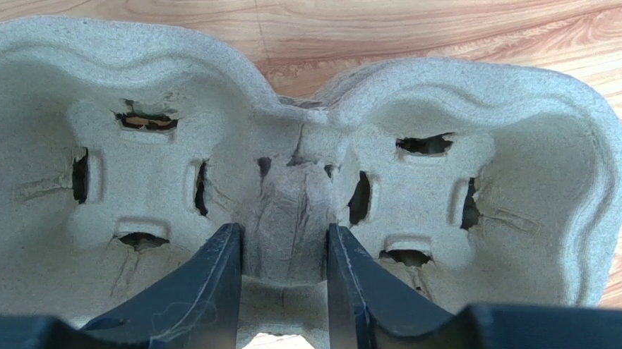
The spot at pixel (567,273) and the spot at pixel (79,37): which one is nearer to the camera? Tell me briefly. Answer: The spot at pixel (79,37) is closer to the camera.
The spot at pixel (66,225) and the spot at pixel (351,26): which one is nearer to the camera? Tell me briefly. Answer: The spot at pixel (66,225) is closer to the camera.
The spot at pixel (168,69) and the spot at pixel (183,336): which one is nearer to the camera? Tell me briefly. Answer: The spot at pixel (183,336) is closer to the camera.
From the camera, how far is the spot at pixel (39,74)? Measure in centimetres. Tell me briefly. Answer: Approximately 13.0 centimeters.
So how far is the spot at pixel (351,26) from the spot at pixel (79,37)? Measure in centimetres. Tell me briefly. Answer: My estimate is 13.0 centimeters.
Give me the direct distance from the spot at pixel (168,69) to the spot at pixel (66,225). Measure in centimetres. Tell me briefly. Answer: About 7.8 centimeters.
